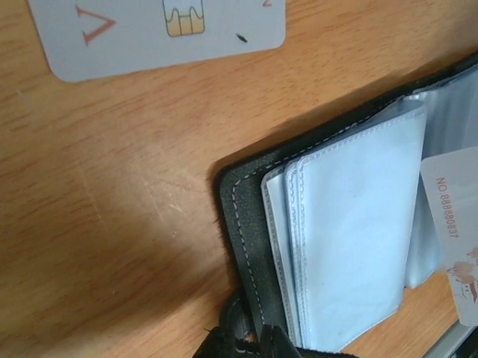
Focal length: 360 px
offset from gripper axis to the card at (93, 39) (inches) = 1.1 left, 2.9 up
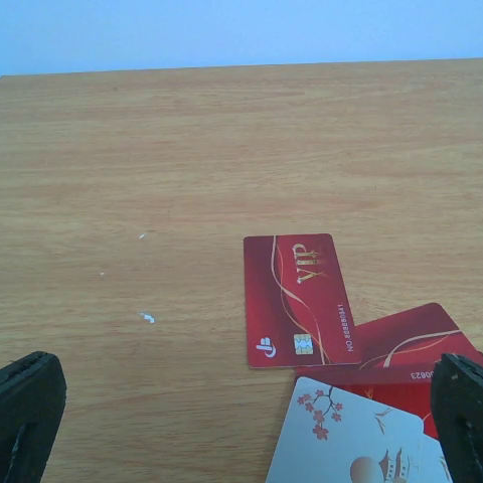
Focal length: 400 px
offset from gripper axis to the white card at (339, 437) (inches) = 1.5 right, 2.8 down
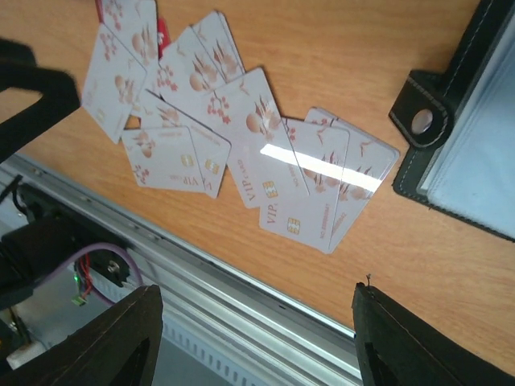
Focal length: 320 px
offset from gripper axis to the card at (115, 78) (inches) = 4.5 left, 1.7 up
